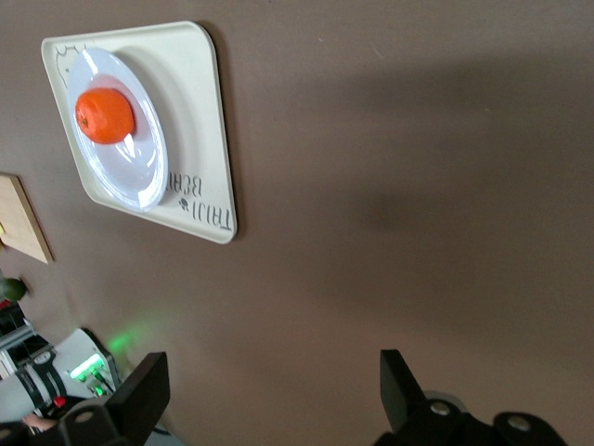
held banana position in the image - Not in this picture
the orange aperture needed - 0.069 m
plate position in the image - <139, 167>
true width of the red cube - No red cube in view
